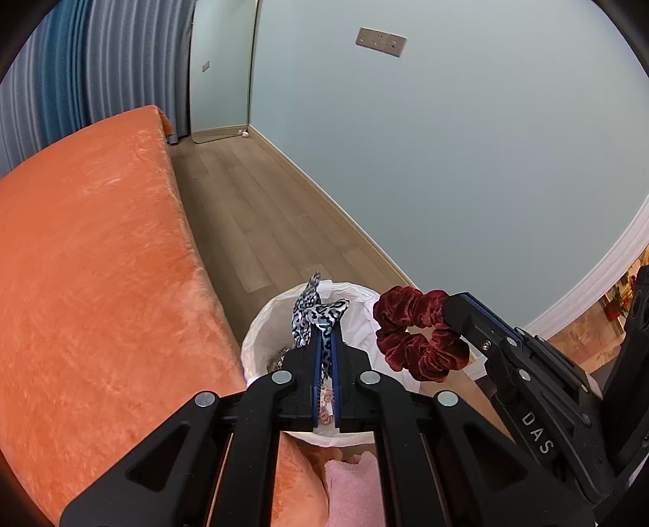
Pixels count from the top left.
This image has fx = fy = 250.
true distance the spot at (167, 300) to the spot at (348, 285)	29.9 centimetres
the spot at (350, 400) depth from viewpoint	7.4 centimetres
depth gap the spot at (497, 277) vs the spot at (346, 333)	26.8 centimetres
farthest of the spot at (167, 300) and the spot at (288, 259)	the spot at (288, 259)
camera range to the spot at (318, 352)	10.0 centimetres
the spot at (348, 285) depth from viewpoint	40.3 centimetres
